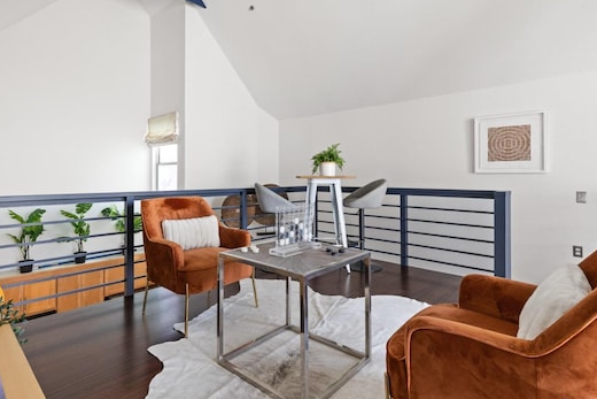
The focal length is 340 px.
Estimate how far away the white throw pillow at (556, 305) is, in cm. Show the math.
Edge pixels: (516, 334), (586, 277)
Actual size ≈ 30.6 cm
Size in the image = √((586 − 516)² + (334 − 277)²) = 90 px
Distance from the camera = focal length × actual size ÷ size in the image = 340 × 30.6 ÷ 90 = 115.6 cm
